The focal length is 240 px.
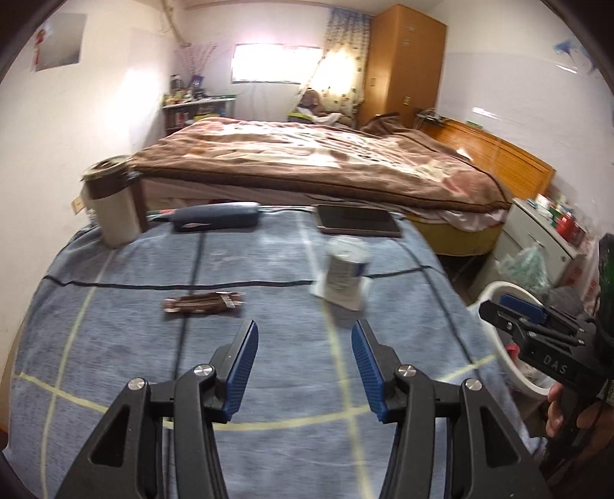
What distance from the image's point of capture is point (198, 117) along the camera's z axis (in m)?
1.886

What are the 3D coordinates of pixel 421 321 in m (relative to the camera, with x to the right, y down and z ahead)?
(0.141, 0.067, 0.253)

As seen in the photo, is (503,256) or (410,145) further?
(410,145)

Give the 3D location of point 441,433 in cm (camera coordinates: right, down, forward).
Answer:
(12.6, 15.4, 14.8)

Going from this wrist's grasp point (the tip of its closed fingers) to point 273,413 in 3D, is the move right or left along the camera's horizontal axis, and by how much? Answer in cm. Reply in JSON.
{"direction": "left", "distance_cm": 2.5}

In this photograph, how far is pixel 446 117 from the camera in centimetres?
154.8

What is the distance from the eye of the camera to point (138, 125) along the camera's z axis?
1393 mm

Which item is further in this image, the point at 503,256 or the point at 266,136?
the point at 266,136

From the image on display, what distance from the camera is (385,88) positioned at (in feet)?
5.306

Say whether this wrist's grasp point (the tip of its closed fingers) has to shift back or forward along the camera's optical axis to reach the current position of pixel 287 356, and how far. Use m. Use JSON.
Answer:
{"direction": "forward", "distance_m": 0.081}

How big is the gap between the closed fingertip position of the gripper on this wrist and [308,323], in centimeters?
11.5

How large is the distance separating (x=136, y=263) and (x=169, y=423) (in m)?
0.223

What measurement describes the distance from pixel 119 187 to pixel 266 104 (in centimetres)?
264.1

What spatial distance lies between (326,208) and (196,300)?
0.275 m

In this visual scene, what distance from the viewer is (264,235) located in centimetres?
34.9

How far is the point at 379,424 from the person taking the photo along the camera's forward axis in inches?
6.40

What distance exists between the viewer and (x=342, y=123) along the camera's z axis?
2247mm

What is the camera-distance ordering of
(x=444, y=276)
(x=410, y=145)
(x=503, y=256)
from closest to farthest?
1. (x=444, y=276)
2. (x=503, y=256)
3. (x=410, y=145)

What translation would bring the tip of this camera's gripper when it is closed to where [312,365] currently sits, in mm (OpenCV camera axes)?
(9, 59, 76)

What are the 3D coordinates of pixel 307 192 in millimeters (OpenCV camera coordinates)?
(11, -214, 681)

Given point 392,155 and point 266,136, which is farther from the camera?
point 392,155

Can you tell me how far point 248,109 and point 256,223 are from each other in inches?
102.66

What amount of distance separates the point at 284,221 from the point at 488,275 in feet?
3.497

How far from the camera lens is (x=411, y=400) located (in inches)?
2.40

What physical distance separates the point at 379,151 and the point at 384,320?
135.9cm

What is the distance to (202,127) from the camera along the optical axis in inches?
49.15

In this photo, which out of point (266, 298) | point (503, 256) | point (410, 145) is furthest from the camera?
point (410, 145)
